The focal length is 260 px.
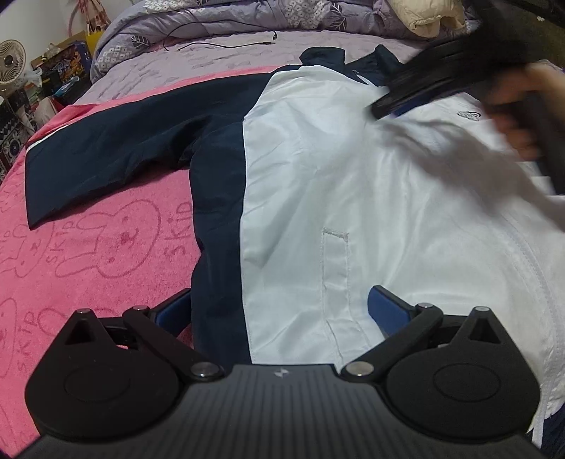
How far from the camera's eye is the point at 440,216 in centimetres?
15.7

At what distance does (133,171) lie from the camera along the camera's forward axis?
0.214m

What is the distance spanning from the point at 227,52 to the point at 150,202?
0.552 m

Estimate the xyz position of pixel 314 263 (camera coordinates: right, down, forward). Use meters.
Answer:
(0.017, 0.018, 0.140)

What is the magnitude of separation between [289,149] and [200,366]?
0.590ft

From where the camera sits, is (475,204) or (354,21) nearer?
(475,204)

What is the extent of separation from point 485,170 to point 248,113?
0.806 ft

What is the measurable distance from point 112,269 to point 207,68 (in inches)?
19.19

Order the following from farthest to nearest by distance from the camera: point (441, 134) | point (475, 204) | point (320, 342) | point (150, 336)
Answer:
1. point (441, 134)
2. point (475, 204)
3. point (320, 342)
4. point (150, 336)

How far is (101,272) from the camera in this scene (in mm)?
157

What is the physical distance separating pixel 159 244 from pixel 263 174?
9.1 cm

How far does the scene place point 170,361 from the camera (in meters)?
0.062

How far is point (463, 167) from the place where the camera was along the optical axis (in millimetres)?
195

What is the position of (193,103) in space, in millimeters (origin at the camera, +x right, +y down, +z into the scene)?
(-106, -148, 270)

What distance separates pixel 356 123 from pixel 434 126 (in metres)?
0.094

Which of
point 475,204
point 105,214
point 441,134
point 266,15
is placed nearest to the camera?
point 475,204

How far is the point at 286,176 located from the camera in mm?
186

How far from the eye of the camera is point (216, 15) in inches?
25.53

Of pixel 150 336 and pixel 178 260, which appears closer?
pixel 150 336

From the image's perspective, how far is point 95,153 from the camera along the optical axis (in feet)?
0.777

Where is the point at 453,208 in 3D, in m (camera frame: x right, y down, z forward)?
(0.123, -0.016, 0.164)

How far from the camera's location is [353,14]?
0.646 meters

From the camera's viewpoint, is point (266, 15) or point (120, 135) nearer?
point (120, 135)
